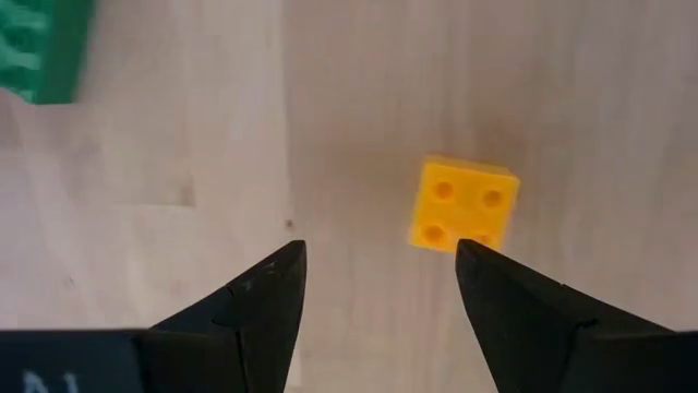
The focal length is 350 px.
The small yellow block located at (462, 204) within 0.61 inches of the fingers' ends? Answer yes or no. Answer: No
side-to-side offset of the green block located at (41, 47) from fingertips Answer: Just about 131 millimetres left.
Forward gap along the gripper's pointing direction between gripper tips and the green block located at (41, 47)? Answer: Roughly 51 millimetres.
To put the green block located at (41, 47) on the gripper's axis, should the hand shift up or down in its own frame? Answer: Move the gripper up.
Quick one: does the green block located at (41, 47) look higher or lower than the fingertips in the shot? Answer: In the shot, the green block located at (41, 47) appears higher than the fingertips.
